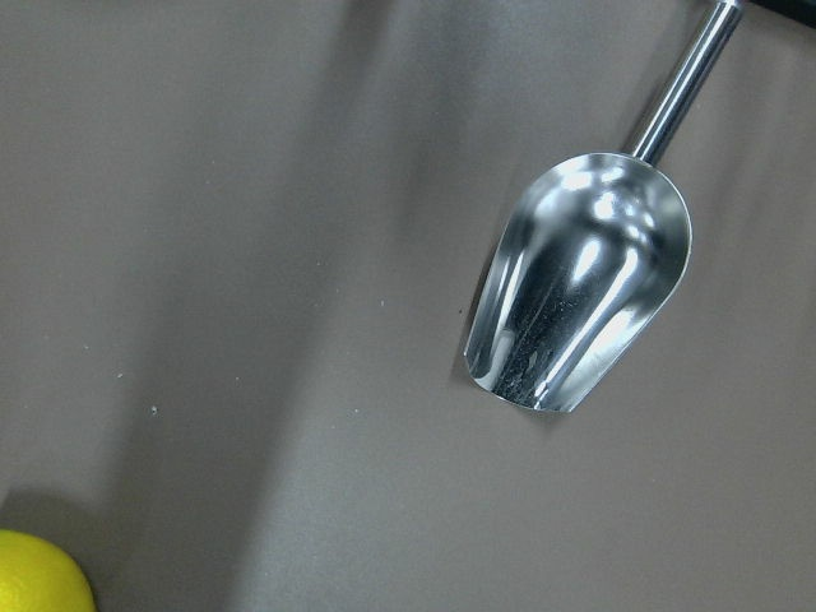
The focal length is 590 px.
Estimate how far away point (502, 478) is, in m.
0.347
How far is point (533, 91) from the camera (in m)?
0.349
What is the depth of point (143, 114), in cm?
33.3
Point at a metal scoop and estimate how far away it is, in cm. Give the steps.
Position in the image: (590, 258)
Endpoints: (569, 159), (688, 258)
Span in the image = √((688 - 569)² + (258 - 159)²) = 155 px
True span ≈ 8.1 cm
Depth = focal length · true span / span in the image = 590 · 8.1 / 155 = 30.8 cm
